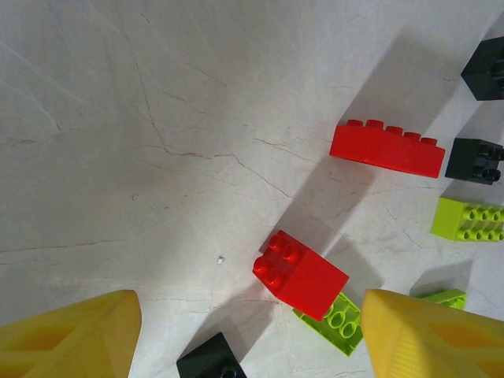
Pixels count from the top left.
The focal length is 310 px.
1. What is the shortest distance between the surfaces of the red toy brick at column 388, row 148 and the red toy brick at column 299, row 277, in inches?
~2 inches
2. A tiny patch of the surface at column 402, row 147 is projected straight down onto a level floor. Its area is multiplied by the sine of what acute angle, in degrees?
~88 degrees
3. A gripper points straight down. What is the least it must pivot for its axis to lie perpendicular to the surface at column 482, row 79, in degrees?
~89 degrees
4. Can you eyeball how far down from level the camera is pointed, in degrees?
~63 degrees
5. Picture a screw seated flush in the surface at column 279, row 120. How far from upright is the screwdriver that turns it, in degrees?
~0 degrees
